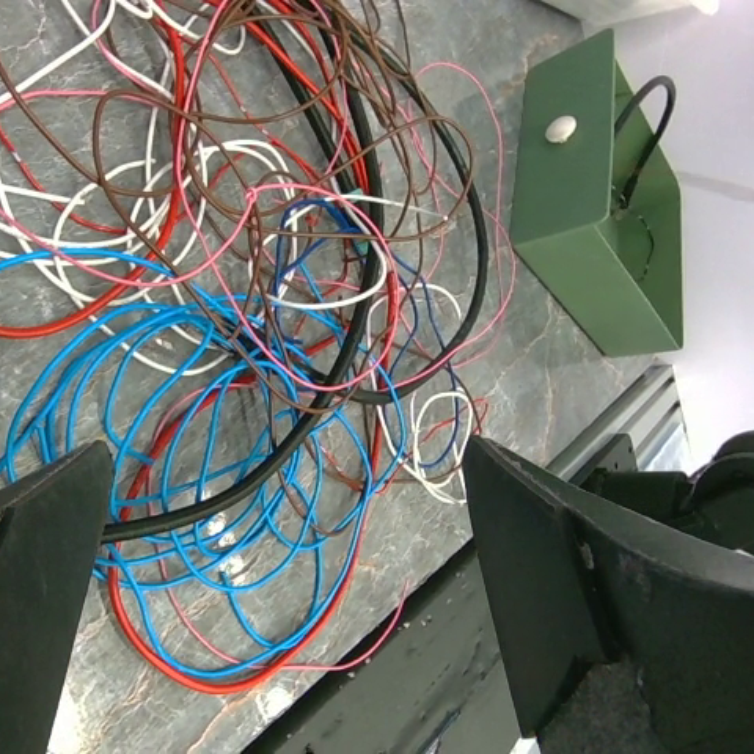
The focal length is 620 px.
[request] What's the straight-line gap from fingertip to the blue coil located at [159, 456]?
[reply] 3.3 in
